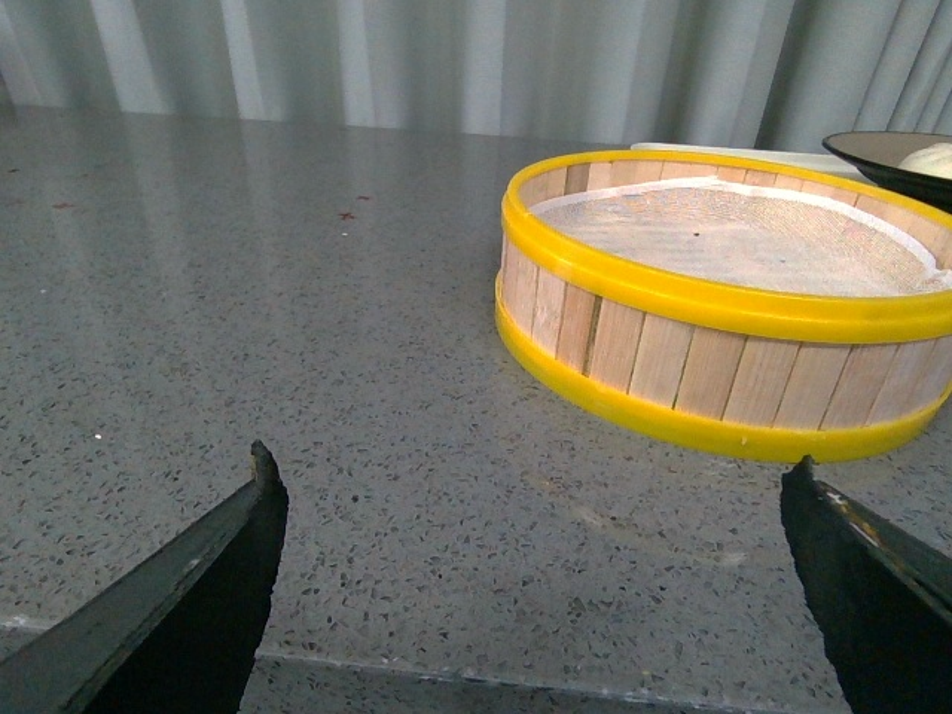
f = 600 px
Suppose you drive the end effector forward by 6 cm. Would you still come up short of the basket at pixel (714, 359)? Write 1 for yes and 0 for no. 1
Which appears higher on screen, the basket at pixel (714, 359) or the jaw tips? the basket at pixel (714, 359)
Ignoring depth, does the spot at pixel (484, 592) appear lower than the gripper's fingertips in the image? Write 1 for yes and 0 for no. 1
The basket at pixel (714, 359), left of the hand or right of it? right
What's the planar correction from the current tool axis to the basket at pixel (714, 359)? right: 7.6 cm, down: 3.4 cm
